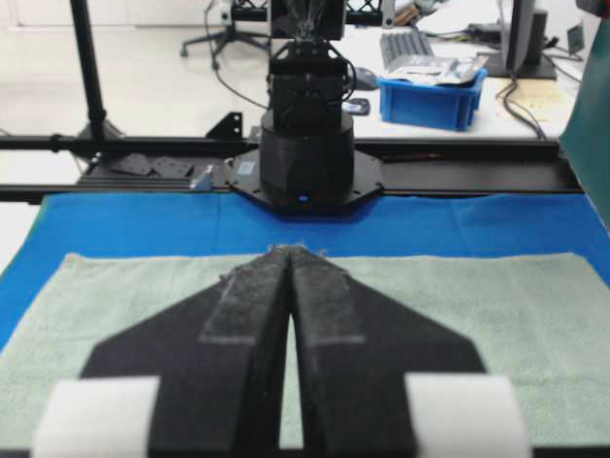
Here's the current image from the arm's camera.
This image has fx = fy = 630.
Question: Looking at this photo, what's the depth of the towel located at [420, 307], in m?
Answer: 0.104

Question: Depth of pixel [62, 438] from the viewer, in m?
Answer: 0.076

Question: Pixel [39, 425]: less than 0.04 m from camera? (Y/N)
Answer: N.

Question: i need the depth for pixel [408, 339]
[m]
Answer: 0.089

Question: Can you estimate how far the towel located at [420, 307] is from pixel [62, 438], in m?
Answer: 0.057

